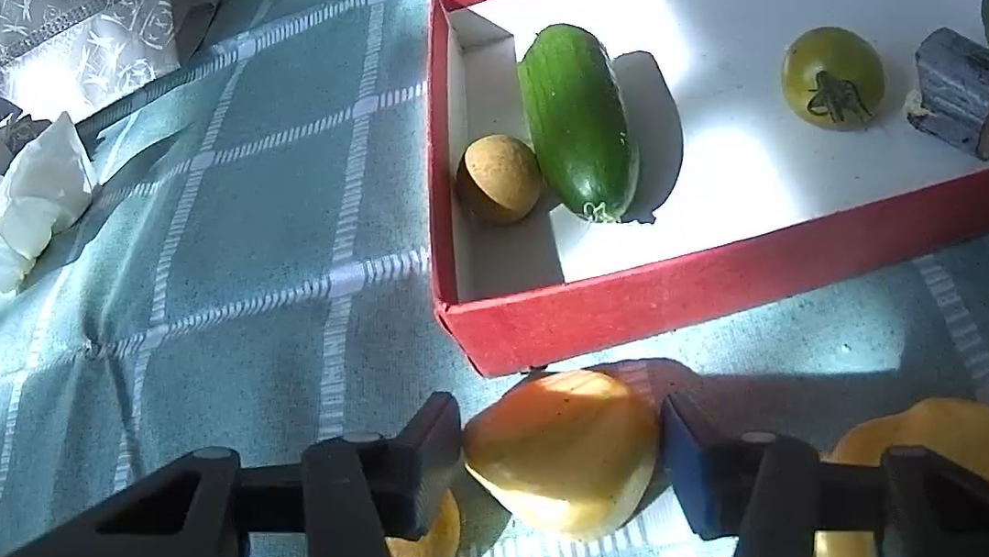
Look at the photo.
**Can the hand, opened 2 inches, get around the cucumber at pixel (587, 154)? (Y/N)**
Y

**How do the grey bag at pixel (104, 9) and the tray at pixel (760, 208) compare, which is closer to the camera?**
The tray is nearer the lens.

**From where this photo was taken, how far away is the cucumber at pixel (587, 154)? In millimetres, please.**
Its depth is about 197 millimetres.

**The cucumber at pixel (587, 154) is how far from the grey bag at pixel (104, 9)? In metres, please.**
They're about 0.359 metres apart.

